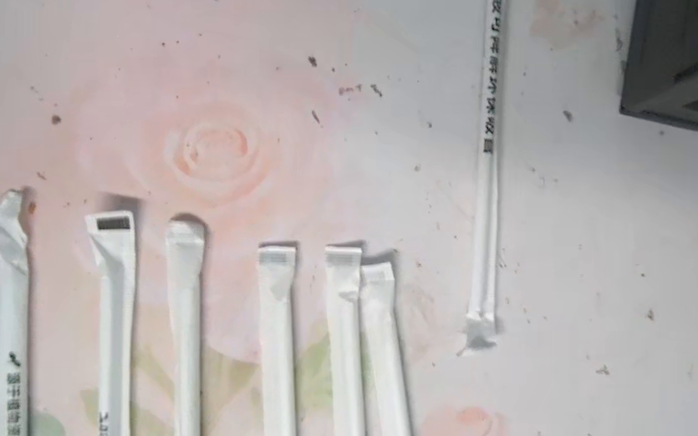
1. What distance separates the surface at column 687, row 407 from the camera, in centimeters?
23.1
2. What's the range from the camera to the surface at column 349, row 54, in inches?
9.3
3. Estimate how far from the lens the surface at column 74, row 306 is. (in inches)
9.3
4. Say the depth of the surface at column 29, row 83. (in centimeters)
23.8
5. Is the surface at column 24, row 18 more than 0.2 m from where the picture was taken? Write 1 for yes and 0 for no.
1
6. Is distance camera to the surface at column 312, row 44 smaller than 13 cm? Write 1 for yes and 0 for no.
0
